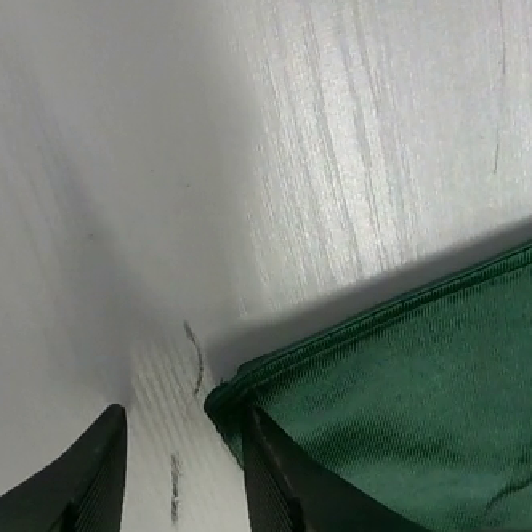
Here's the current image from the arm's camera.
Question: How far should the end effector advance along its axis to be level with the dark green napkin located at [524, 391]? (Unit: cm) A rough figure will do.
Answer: Projected onto the approach axis, the distance from the fingertips to the dark green napkin comes to 1 cm.

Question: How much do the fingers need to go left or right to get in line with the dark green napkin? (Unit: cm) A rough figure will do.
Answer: The side-to-side move that centers the gripper on the dark green napkin is 9 cm right.

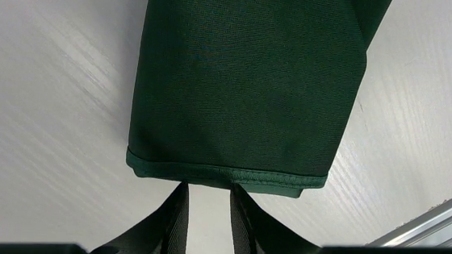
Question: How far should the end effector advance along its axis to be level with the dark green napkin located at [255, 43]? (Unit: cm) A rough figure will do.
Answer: Projected onto the approach axis, the distance from the fingertips to the dark green napkin comes to 3 cm.

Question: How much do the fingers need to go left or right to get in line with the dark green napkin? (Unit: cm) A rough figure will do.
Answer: The side-to-side move that centers the gripper on the dark green napkin is 2 cm right.

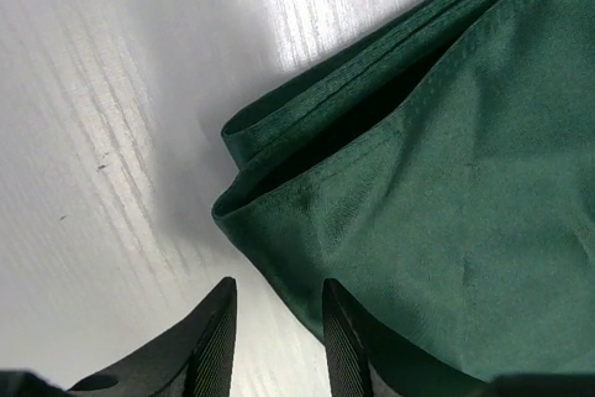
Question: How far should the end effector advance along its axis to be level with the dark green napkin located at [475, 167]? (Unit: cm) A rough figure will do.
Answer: Projected onto the approach axis, the distance from the fingertips to the dark green napkin comes to 3 cm.

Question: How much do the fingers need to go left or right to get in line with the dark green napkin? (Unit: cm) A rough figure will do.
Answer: The side-to-side move that centers the gripper on the dark green napkin is 6 cm right.

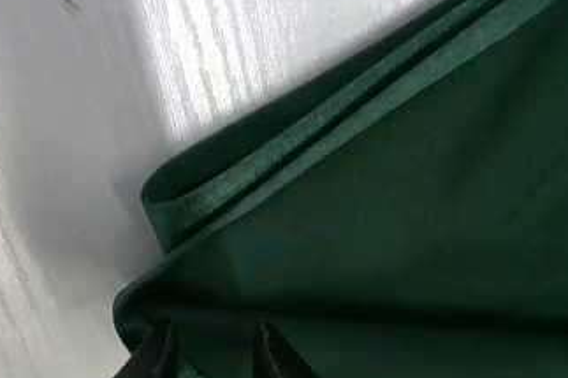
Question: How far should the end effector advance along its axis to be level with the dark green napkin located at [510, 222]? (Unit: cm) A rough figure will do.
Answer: Projected onto the approach axis, the distance from the fingertips to the dark green napkin comes to 4 cm.

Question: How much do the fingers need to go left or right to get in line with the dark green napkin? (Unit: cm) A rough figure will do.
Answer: The side-to-side move that centers the gripper on the dark green napkin is 7 cm right.

